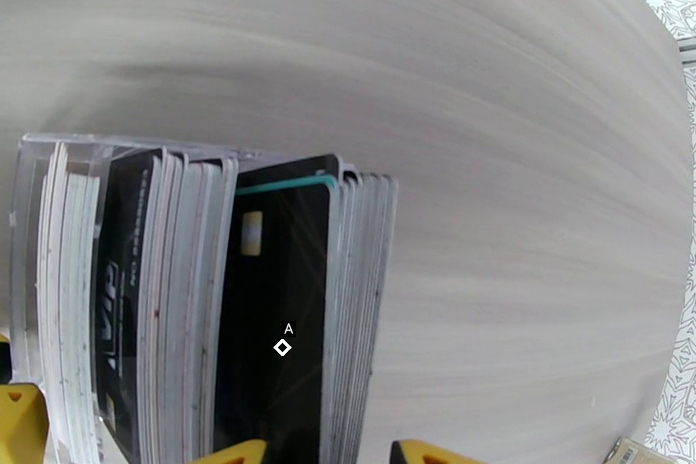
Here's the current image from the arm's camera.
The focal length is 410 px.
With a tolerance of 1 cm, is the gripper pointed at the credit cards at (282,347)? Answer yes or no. No
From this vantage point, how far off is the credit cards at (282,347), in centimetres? 9.0 cm
